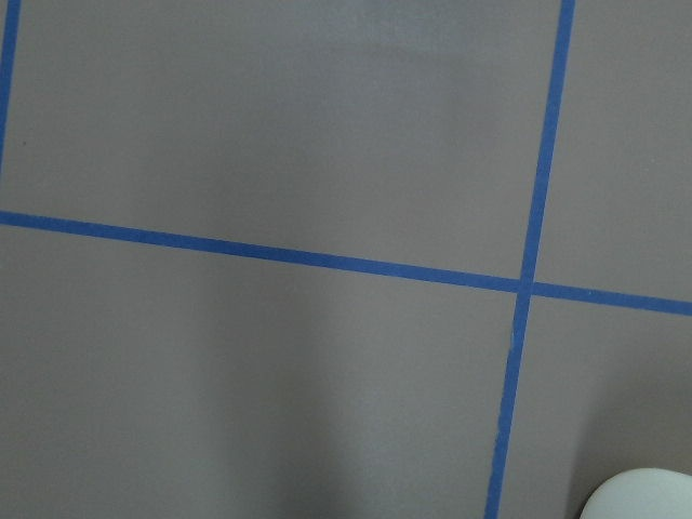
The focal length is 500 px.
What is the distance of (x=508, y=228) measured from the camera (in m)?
0.362

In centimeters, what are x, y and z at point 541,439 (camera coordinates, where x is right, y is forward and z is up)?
(14.3, 36.8, -13.4)

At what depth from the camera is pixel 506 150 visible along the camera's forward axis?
0.360 m

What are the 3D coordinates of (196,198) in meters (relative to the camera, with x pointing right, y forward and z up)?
(-0.111, 0.367, 0.044)

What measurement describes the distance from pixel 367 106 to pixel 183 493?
31.9 cm

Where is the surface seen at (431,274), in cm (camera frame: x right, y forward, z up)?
(6.2, 36.5, -1.2)

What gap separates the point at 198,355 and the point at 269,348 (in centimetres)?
5.3

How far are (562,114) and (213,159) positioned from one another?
0.254 metres

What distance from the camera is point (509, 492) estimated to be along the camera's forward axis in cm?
37.0

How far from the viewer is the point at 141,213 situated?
368mm

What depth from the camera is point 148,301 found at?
371mm

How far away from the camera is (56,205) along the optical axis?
1.212 feet

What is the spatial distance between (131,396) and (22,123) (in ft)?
0.713

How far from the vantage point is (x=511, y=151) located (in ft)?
1.180

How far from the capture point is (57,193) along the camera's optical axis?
14.52 inches

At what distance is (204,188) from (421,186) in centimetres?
15.8

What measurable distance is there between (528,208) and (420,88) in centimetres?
11.6

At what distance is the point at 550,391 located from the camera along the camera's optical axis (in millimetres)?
366
